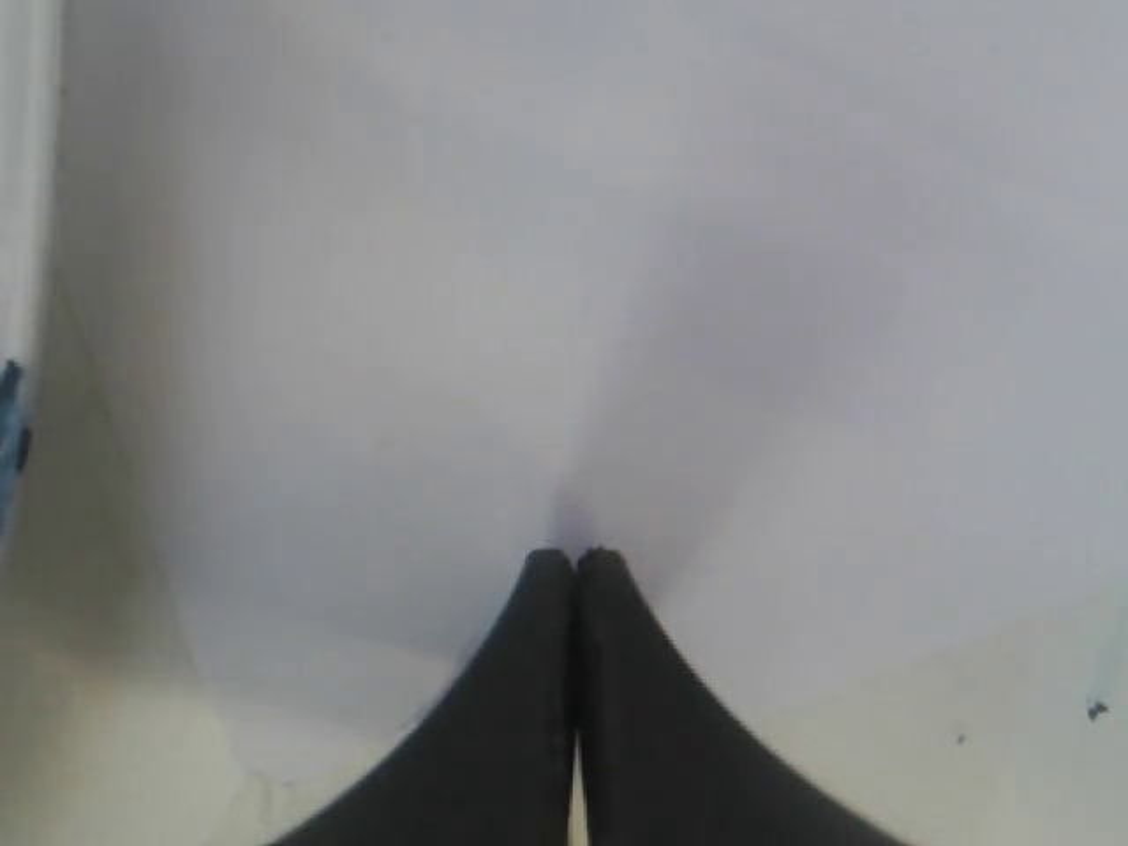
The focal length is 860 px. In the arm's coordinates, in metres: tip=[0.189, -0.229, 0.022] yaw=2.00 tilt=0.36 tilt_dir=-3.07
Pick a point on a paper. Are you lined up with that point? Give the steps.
Paper: at (737, 295)
Where the gripper would land: (567, 606)
Error right in the picture ≈ 0.024 m
Error up in the picture ≈ 0.045 m
Picture right, in the arm's axes = (cos(yaw), sin(yaw)) = (cos(2.00), sin(2.00)) = (-0.416, 0.909)
Picture up, in the arm's axes = (-sin(yaw), cos(yaw)) = (-0.909, -0.416)
Move = error right · picture right + error up · picture up = 0.024 · (-0.416, 0.909) + 0.045 · (-0.909, -0.416) = (-0.051, 0.003) m
New position = tip + move = (0.189, -0.229) + (-0.051, 0.003) = (0.138, -0.226) m
Distance to move = √((-0.051)² + 0.003²) = 0.051 m
Lined up (within 0.02 m)? 0.051 ≥ 0.02, so no
